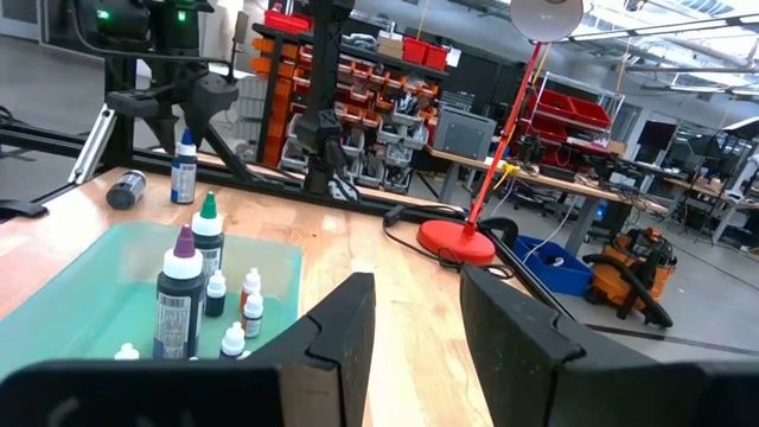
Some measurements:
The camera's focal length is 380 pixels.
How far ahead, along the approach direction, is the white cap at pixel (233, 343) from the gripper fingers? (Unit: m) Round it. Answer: 0.16 m
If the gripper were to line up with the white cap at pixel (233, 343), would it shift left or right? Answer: left
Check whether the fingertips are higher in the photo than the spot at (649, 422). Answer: yes
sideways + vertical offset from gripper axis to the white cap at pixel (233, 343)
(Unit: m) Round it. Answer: 0.13 m left / 0.15 m down
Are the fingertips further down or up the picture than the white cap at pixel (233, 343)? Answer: up
